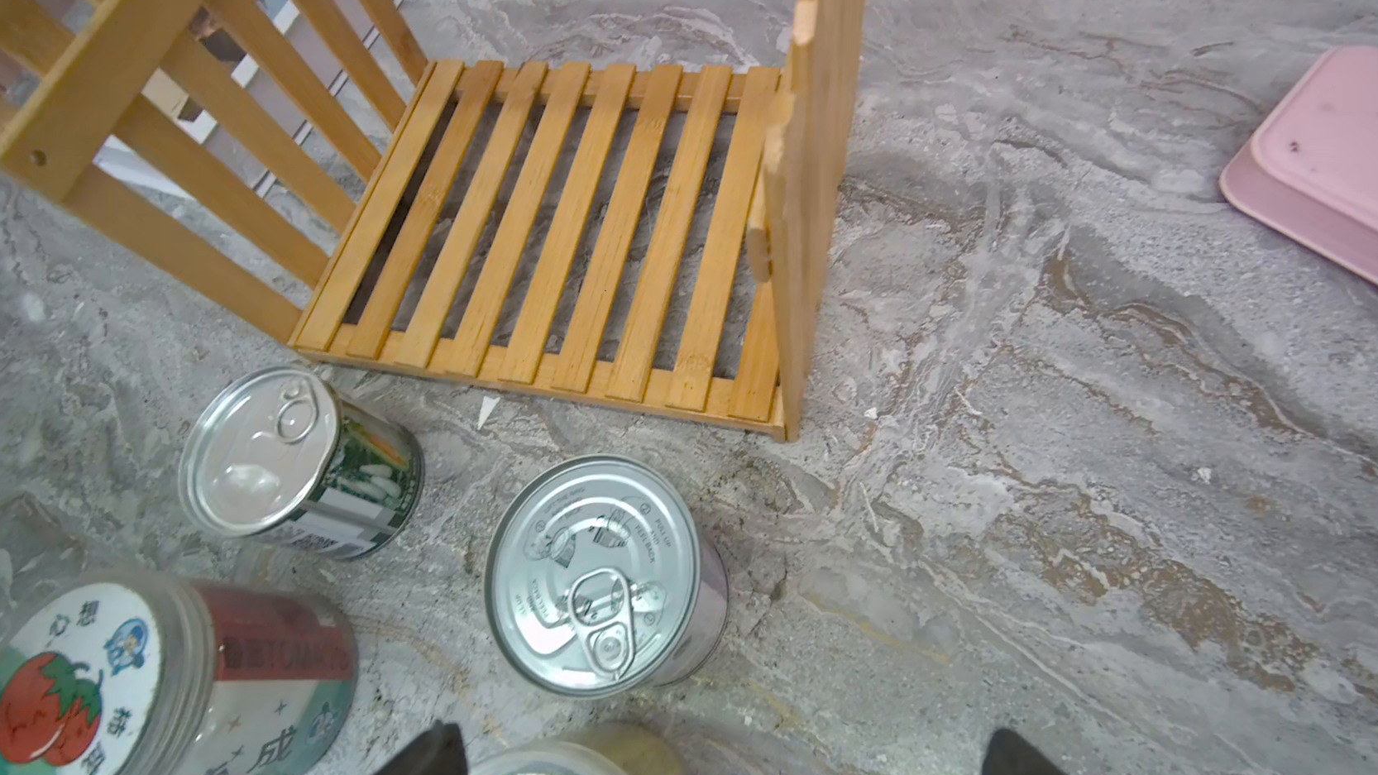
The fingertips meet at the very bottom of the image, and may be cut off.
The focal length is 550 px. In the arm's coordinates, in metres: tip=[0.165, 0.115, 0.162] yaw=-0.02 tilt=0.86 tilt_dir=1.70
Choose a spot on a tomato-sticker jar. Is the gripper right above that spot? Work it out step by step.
Tomato-sticker jar: pixel (73, 706)
Where the gripper would land: (782, 712)
Error right in the picture ~ -0.231 m
Error up in the picture ~ 0.000 m
Picture right, in the arm's axes = (cos(yaw), sin(yaw)) = (cos(-0.02), sin(-0.02)) = (1.000, -0.020)
Picture up, in the arm's axes = (-sin(yaw), cos(yaw)) = (0.020, 1.000)
Move = error right * picture right + error up * picture up = -0.231 * (1.000, -0.020) + 0.000 * (0.020, 1.000) = (-0.231, 0.005) m
Target = tip + move = (0.165, 0.115) + (-0.231, 0.005) = (-0.066, 0.120) m
Length of the move = sqrt((-0.231)**2 + 0.005**2) = 0.231 m
Lined up (within 0.02 m)? 0.231 >= 0.02, so no
